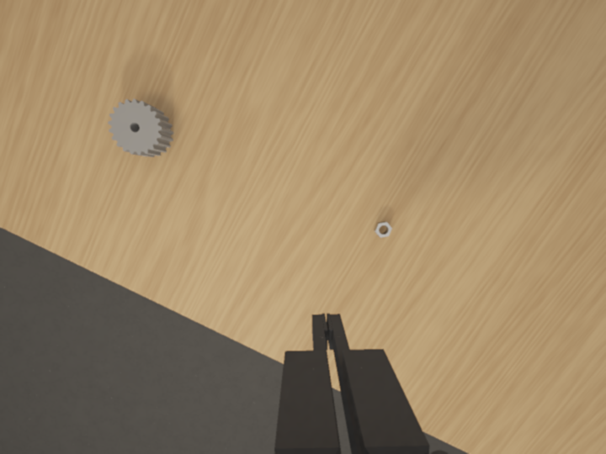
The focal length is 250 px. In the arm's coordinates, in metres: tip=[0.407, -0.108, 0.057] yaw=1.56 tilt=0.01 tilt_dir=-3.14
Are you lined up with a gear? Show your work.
Gear: at (149, 132)
Where the gripper would land: (315, 259)
Gap right in the image ≈ -0.129 m
Gap up in the image ≈ 0.113 m
Image right, in the arm's axes = (cos(yaw), sin(yaw)) = (cos(1.56), sin(1.56)) = (0.011, 1.000)
Image up, in the arm's axes = (-sin(yaw), cos(yaw)) = (-1.000, 0.011)
Move = gap right × image right + gap up × image up = -0.129 × (0.011, 1.000) + 0.113 × (-1.000, 0.011) = (-0.114, -0.128) m
Goal = tip + move = (0.407, -0.108) + (-0.114, -0.128) = (0.293, -0.236) m
Distance to move = √((-0.114)² + (-0.128)²) = 0.171 m
Lined up (within 0.02 m)? 0.171 ≥ 0.02, so no
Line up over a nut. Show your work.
Nut: at (385, 232)
Where the gripper would land: (315, 259)
Gap right in the image ≈ 0.064 m
Gap up in the image ≈ 0.025 m
Image right, in the arm's axes = (cos(yaw), sin(yaw)) = (cos(1.56), sin(1.56)) = (0.011, 1.000)
Image up, in the arm's axes = (-sin(yaw), cos(yaw)) = (-1.000, 0.011)
Move = gap right × image right + gap up × image up = 0.064 × (0.011, 1.000) + 0.025 × (-1.000, 0.011) = (-0.024, 0.064) m
Goal = tip + move = (0.407, -0.108) + (-0.024, 0.064) = (0.383, -0.044) m
Distance to move = √((-0.024)² + 0.064²) = 0.068 m
Already lined up (within 0.02 m)? 0.068 ≥ 0.02, so no
